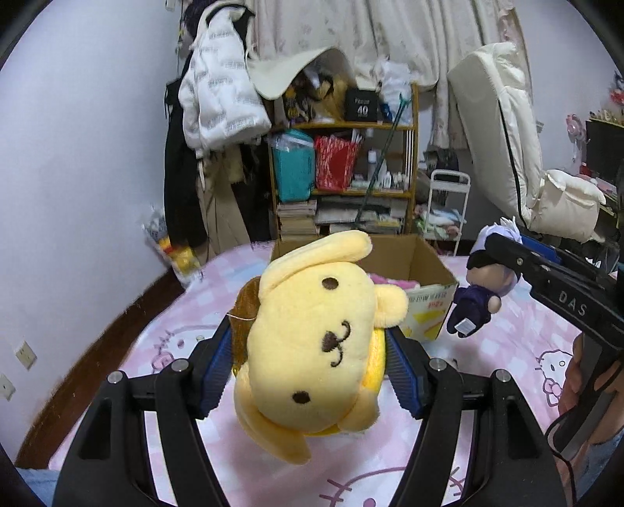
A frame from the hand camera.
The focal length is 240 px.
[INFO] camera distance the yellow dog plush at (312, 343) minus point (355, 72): -92.5 centimeters
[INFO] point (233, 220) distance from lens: 112.3 centimeters
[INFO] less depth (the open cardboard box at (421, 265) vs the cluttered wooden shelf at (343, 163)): The open cardboard box
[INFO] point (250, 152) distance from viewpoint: 117.5 centimeters
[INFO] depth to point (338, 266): 10.1 centimeters
